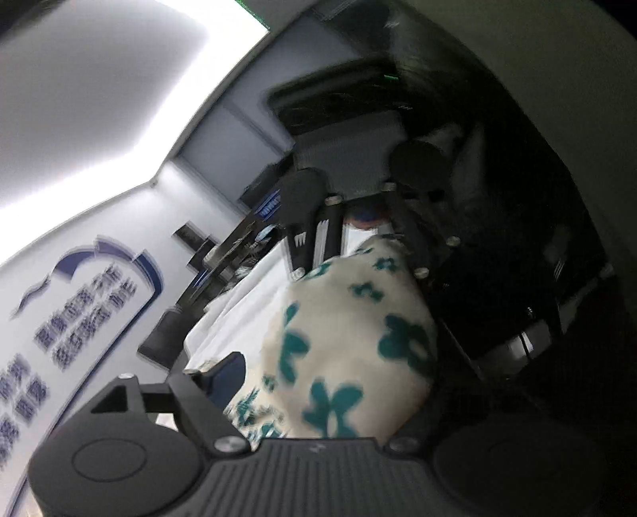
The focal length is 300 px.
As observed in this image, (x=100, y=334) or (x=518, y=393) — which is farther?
(x=100, y=334)

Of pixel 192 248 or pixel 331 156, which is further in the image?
pixel 192 248

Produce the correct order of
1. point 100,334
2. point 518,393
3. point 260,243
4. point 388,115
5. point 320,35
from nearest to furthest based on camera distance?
point 518,393, point 388,115, point 260,243, point 100,334, point 320,35

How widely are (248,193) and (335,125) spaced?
2.590m

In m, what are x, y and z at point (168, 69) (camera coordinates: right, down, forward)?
(-1.738, -2.529, 2.395)

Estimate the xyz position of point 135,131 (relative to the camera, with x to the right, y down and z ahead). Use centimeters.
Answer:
(-236.4, -202.5, 288.7)

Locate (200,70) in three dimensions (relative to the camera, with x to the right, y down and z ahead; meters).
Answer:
(-1.493, -2.755, 2.776)

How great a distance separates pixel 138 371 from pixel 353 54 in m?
4.486

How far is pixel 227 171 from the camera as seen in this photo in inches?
154.37

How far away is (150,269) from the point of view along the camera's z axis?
3102 millimetres

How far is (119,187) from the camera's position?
10.306 feet

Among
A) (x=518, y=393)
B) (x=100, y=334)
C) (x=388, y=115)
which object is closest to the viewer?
(x=518, y=393)

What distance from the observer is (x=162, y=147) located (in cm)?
357.0

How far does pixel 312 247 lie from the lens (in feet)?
0.604

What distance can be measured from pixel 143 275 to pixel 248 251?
8.457 feet

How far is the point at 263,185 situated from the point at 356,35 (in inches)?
105.35

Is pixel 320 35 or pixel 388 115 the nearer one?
pixel 388 115

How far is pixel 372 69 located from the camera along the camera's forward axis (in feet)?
0.465

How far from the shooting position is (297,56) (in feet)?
10.010

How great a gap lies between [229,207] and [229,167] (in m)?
0.613

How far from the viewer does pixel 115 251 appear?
9.224 ft

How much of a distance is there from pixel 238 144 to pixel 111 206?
195.3 centimetres

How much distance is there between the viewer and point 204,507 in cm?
3.8
